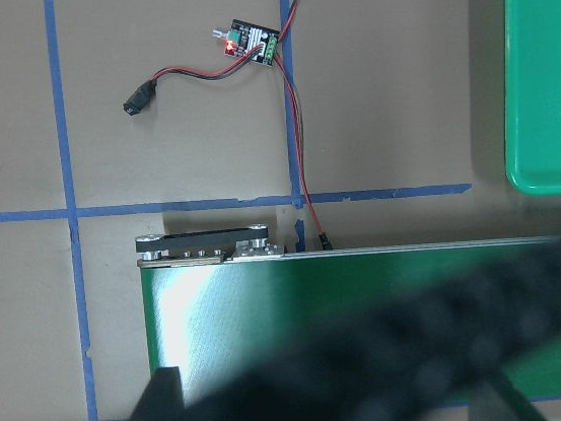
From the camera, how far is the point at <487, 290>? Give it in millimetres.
237 mm

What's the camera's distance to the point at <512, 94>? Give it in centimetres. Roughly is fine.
47 cm

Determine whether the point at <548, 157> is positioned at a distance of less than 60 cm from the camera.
yep

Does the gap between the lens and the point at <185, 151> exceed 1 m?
nope

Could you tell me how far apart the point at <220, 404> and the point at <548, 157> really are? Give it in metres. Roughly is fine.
0.46 m

